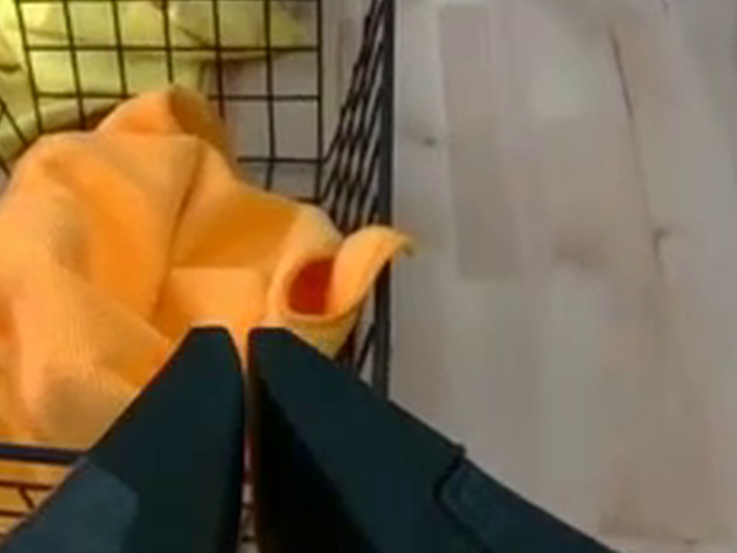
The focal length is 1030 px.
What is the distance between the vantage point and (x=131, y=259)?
389mm

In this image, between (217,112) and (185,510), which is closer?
(185,510)

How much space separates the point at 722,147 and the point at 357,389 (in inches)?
19.49

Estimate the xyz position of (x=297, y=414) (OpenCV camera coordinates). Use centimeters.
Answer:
(-0.6, 1.1, 8.5)

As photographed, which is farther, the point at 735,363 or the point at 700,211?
the point at 700,211

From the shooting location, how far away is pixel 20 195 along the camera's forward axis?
38.7 centimetres

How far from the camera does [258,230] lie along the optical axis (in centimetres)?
44.3

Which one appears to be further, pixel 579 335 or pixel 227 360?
pixel 579 335

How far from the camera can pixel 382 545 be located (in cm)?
6.6

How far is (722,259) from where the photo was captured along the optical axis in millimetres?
502

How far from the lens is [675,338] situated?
18.62 inches

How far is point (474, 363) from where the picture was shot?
460 mm

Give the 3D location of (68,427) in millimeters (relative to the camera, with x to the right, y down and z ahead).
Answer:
(-99, 50, 333)

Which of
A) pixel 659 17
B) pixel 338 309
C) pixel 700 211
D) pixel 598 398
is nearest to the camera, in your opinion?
pixel 338 309

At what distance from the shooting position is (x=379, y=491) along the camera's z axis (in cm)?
7.2

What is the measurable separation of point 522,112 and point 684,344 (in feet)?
0.514

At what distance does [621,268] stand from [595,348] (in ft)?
0.159

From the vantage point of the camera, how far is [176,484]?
70 mm

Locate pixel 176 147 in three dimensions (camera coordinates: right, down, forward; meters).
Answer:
(-0.087, -0.058, 0.457)

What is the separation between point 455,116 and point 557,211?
3.21 inches

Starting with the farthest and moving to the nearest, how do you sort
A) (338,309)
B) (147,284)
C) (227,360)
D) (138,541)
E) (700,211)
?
1. (700,211)
2. (147,284)
3. (338,309)
4. (227,360)
5. (138,541)

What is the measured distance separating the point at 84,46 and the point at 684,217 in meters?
0.323

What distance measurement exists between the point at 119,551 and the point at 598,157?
1.660 feet
